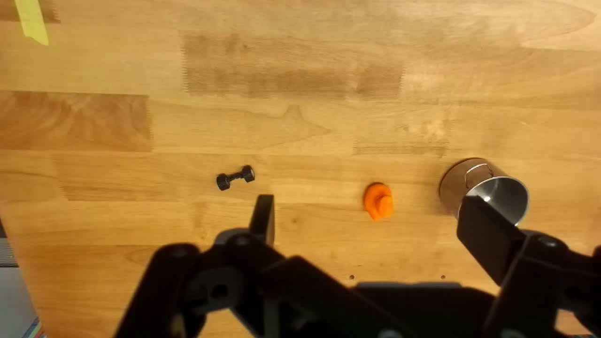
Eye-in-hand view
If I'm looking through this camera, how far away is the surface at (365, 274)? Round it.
58 centimetres
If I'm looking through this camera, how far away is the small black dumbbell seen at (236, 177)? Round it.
48 centimetres
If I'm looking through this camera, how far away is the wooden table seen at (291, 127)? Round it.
46 centimetres
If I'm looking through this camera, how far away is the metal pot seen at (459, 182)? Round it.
47 centimetres
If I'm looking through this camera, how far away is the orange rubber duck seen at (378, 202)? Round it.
48 centimetres
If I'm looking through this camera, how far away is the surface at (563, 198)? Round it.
53 centimetres
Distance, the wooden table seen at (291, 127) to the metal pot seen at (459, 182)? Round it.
24 centimetres
